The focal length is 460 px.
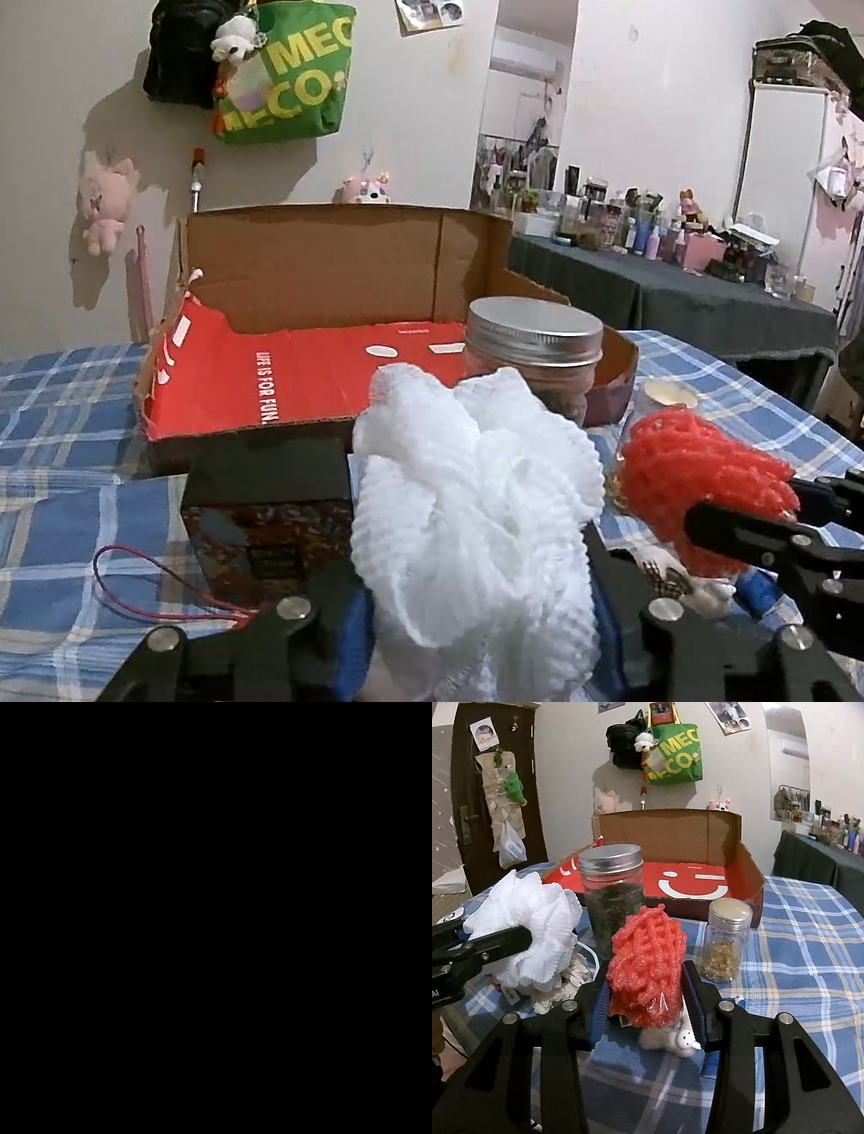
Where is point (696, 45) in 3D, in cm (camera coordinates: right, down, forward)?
(105.4, -135.4, 138.9)

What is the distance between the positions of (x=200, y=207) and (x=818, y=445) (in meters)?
1.411

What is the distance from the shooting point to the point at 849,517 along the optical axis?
0.124 m

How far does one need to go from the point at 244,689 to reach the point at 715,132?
223.3cm

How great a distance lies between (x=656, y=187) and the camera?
159.1 cm

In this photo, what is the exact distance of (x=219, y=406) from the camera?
0.325 m

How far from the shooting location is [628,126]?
1.459m

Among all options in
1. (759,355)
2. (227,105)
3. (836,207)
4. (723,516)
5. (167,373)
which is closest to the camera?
(723,516)

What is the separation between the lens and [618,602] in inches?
2.91

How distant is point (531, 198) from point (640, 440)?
1371 millimetres

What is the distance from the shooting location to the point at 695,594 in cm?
17.8

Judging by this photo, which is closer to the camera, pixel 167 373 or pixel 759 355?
pixel 167 373

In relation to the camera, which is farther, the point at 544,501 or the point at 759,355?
the point at 759,355

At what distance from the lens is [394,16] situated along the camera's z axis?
1.096 metres

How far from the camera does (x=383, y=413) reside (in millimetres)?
113

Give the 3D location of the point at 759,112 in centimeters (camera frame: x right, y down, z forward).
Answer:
(146.2, -118.4, 152.3)

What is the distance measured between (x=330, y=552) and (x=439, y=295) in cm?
41.0

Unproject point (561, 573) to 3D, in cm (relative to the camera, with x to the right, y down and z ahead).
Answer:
(2.5, 4.4, 8.1)

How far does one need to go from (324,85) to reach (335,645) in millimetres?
1159

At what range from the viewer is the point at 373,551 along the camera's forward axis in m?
0.087

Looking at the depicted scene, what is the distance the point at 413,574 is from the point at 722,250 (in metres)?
1.771

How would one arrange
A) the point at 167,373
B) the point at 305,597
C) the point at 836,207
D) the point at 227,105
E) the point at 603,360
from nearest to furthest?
the point at 305,597, the point at 167,373, the point at 603,360, the point at 227,105, the point at 836,207

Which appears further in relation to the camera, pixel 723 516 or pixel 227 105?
pixel 227 105
